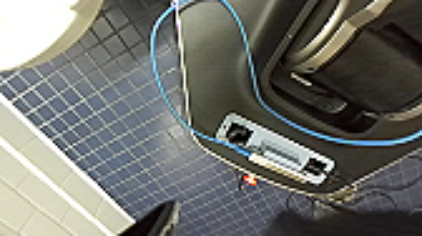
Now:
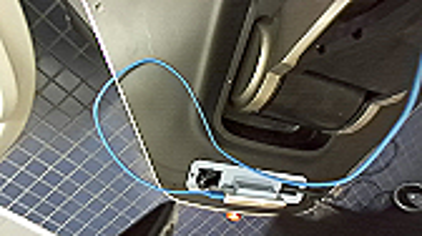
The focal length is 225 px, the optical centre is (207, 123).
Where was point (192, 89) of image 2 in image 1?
[247, 38]
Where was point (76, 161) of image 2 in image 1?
[107, 100]
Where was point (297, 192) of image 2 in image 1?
[321, 172]
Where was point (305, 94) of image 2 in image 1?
[370, 62]
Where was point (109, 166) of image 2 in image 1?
[136, 112]
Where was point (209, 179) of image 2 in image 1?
[239, 135]
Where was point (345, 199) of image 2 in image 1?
[355, 207]
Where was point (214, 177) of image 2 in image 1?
[244, 135]
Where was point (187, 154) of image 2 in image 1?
[224, 105]
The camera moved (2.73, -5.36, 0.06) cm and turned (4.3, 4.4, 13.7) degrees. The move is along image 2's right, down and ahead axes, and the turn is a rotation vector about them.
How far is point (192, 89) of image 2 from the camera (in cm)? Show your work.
Same point in image 1: (247, 38)
Lens distortion: small
Corrected for the turn = (247, 38) rotated by (-4.3, -4.4, -13.7) degrees = (210, 52)
Disparity in y = 52 - 89 = -37 px
Pixels from centre = 52 - 123 = -71 px
Depth = (focal length * move down - pixels from centre * move ahead) / disparity = (225 * (-5.36) - (-71) * 0.06) / (-37) = (-1206 - (-4.26)) / (-37) = -1201.74 / (-37) = 32.5 cm
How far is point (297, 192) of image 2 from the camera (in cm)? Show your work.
Same point in image 1: (321, 172)
Lens distortion: small
Corrected for the turn = (321, 172) rotated by (-4.3, -4.4, -13.7) degrees = (312, 162)
Disparity in y = 162 - 192 = -30 px
Pixels from centre = 162 - 123 = 39 px
Depth = (focal length * move down - pixels from centre * move ahead) / disparity = (225 * (-5.36) - 39 * 0.06) / (-30) = (-1206 - 2.34) / (-30) = -1208.34 / (-30) = 40.3 cm
